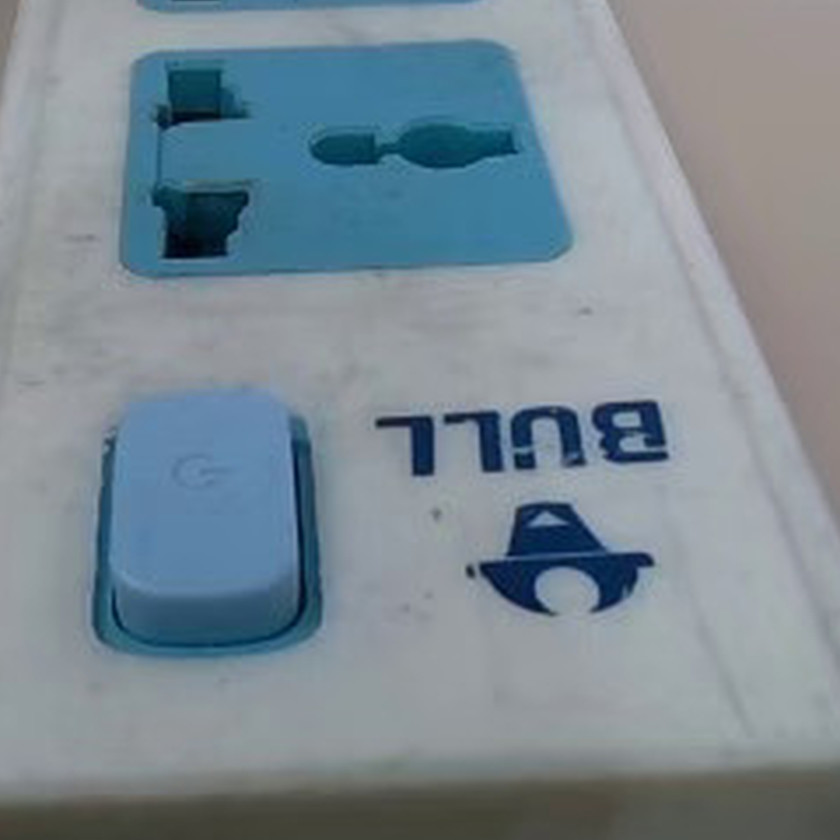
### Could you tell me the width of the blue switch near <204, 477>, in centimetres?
1.0 cm.

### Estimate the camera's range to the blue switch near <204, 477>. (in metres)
0.077 m.

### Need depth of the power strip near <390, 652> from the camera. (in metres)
0.073 m.

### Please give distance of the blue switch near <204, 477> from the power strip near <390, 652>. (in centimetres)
1.4 cm.

